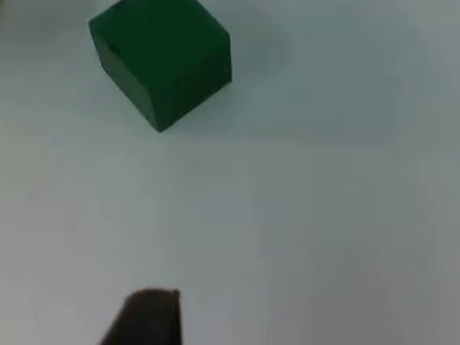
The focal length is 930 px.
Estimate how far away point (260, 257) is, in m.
0.441
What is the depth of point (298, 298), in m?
0.432
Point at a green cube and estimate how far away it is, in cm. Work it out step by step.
Position in the image: (162, 46)
Edge pixels: (116, 84), (209, 14)
Apparent size = sqrt((209 - 116)**2 + (84 - 14)**2) = 116 px
True size ~ 5.9 cm
Distance from the camera = focal length * true size / apparent size = 930 * 5.9 / 116 = 47.3 cm
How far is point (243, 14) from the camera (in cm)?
50.2
